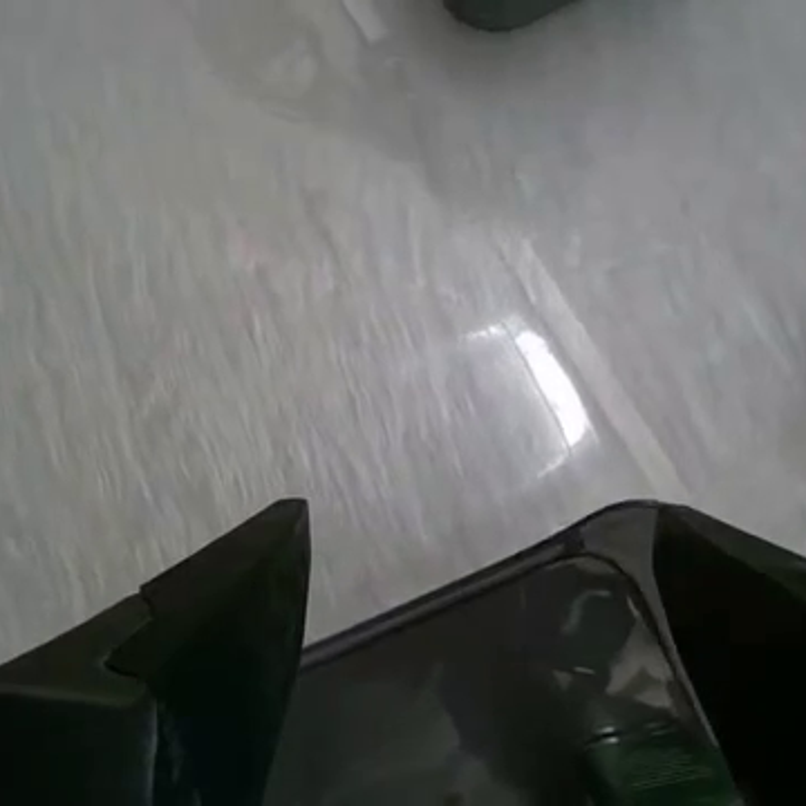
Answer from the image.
the green-lidded jar at pixel (654, 771) offset from the gripper tips along pointing direction ... 8.2 cm
the green-lidded jar at pixel (654, 771) left or right of hand ... right
